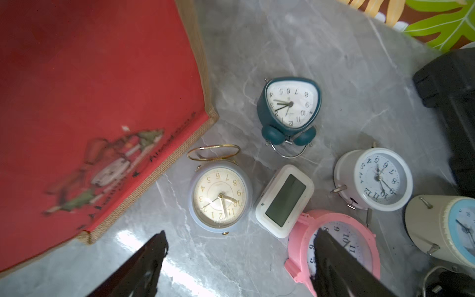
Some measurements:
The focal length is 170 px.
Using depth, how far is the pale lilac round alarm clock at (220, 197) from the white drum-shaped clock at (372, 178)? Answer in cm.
21.9 cm
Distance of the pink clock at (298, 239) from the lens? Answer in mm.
221 mm
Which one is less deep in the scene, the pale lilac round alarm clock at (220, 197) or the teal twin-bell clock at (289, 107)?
The pale lilac round alarm clock
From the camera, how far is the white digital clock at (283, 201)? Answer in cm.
23.2 cm
